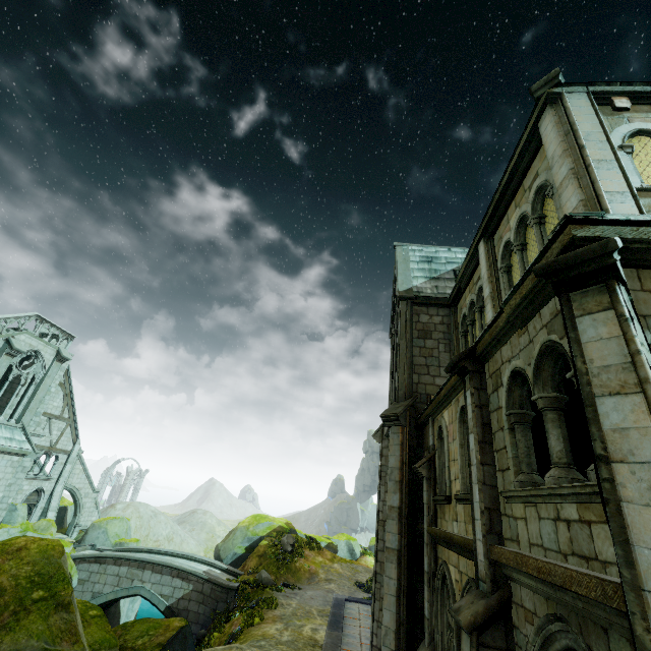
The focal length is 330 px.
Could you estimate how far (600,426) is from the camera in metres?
2.96

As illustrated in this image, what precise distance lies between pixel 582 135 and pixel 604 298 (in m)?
5.12

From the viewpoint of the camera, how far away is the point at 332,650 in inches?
504

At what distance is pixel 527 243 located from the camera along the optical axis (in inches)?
348

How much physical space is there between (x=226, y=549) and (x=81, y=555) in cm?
987

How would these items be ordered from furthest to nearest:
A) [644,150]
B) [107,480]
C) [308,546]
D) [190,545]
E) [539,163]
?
[107,480] > [190,545] > [308,546] > [539,163] > [644,150]

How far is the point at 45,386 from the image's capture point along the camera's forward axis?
21.8m

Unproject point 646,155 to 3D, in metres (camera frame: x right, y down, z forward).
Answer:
(13.13, -6.97, 13.32)

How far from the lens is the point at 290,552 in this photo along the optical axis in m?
24.8

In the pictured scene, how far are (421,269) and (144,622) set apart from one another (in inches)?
769

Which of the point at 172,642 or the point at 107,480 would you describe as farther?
the point at 107,480

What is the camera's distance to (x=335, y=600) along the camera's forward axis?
19.2 m

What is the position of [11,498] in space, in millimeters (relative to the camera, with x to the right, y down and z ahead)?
(-18588, 10273, 19281)

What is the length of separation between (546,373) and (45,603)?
13.2m

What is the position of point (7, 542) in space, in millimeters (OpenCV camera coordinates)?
(-9651, 6594, 9883)

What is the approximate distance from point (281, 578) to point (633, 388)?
85.6ft

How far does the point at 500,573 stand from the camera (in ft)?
16.5

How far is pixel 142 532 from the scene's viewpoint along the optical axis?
53.6 meters

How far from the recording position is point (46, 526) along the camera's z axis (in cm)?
2156

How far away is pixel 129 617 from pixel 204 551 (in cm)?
3709

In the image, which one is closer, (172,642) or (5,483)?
(172,642)

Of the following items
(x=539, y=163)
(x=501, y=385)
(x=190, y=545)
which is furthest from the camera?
(x=190, y=545)

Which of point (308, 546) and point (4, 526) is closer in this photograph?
point (4, 526)
